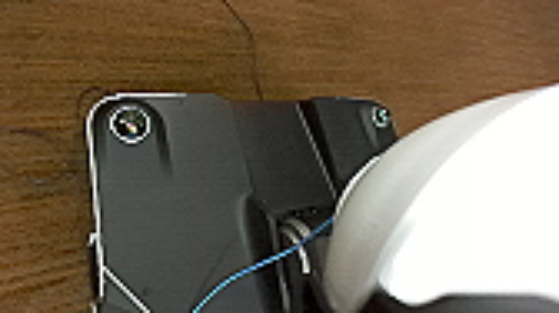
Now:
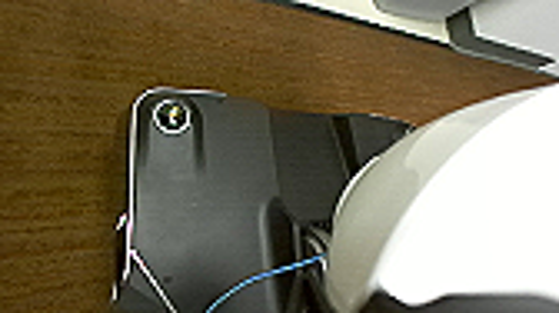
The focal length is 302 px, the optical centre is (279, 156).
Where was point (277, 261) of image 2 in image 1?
[259, 255]
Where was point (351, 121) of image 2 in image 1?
[317, 105]
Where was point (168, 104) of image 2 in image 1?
[124, 112]
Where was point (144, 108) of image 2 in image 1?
[99, 119]
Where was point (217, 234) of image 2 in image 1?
[193, 238]
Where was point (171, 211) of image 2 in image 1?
[141, 221]
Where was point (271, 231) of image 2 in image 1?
[247, 227]
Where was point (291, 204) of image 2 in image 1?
[265, 197]
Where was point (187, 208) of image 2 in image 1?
[159, 216]
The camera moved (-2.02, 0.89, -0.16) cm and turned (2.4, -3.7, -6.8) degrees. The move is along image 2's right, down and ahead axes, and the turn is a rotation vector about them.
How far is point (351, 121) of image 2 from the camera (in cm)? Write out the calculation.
Same point in image 1: (317, 105)
Lens distortion: small
Without the rotation = (317, 105) rotated by (-2.4, 3.7, 6.8) degrees = (342, 123)
Parallax in x = 342 - 351 = -9 px, too small to triangulate
Estimated depth ≈ 65.3 cm
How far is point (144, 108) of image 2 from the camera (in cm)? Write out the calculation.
Same point in image 1: (99, 119)
Lens distortion: small
Without the rotation = (99, 119) rotated by (-2.4, 3.7, 6.8) degrees = (130, 114)
Parallax in x = 130 - 144 = -14 px
Pixels from centre = 130 - 279 = -149 px
Depth = (focal length · move right - pixels from centre · move ahead) / parallax = (302 · (-2.02) - (-149) · (-0.16)) / (-14) = (-610.04 - 23.84) / (-14) = -633.88 / (-14) = 45.3 cm
